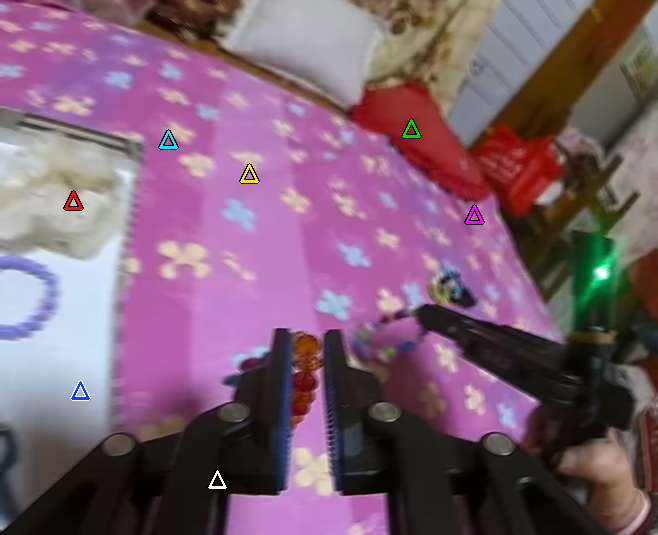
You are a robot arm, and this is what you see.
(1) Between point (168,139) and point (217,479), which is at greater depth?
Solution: It would be point (168,139).
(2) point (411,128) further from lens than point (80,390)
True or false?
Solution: True.
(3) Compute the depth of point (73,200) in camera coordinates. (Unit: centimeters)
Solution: Somewhere near 22.2cm.
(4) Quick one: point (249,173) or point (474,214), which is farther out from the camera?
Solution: Point (474,214), by depth.
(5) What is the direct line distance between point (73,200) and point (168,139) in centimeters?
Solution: Close to 18.3cm.
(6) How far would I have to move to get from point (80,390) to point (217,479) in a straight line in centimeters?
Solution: ~17.5cm
